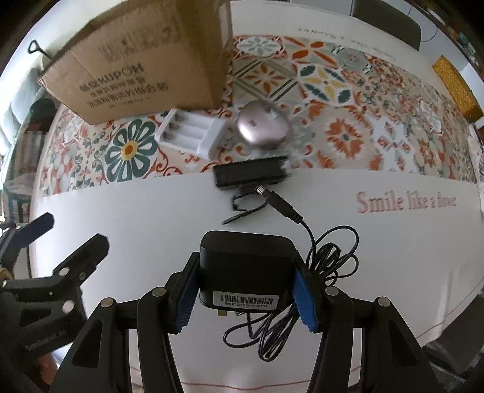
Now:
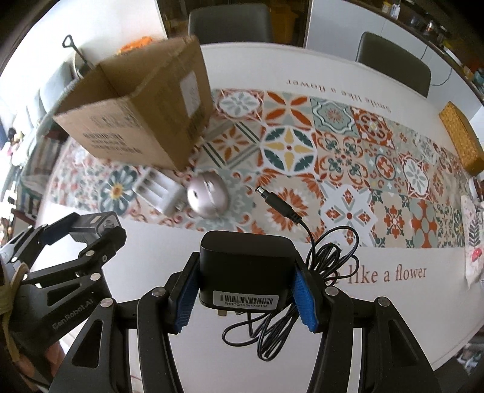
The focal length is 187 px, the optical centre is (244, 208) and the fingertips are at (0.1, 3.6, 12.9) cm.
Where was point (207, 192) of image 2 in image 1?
[267, 119]
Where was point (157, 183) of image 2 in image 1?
[188, 125]
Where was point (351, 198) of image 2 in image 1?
[391, 129]
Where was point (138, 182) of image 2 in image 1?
[161, 129]
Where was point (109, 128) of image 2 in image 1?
[127, 57]
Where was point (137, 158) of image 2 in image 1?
[157, 101]
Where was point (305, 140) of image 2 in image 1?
[337, 76]
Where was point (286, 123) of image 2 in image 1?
[314, 62]
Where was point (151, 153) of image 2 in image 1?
[183, 84]
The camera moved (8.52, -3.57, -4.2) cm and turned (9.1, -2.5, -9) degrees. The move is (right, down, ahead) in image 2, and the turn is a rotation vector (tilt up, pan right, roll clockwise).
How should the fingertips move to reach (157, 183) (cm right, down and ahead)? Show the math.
Match in image 1: (188, 125)
Lens distortion: too large to triangulate
Estimated depth ≈ 25.0 cm
Right of the camera ≈ -12.8 cm
Down from the camera ≈ -3.6 cm
Offset = (right, down, depth) - fingertips = (-12.8, -3.6, 25.0) - (0.1, 3.6, 12.9) = (-12.9, -7.2, 12.1) cm
If I closed now, would that point be between the fingertips? no
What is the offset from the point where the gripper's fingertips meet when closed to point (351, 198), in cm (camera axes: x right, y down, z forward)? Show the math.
Match in image 1: (391, 129)
Lens distortion: too large to triangulate
Estimated depth ≈ 23.9 cm
Right of the camera ≈ 15.3 cm
Down from the camera ≈ -1.4 cm
Offset = (right, down, depth) - fingertips = (15.3, -1.4, 23.9) - (0.1, 3.6, 12.9) = (15.2, -5.0, 11.0) cm
If I closed now, would that point be between the fingertips? no
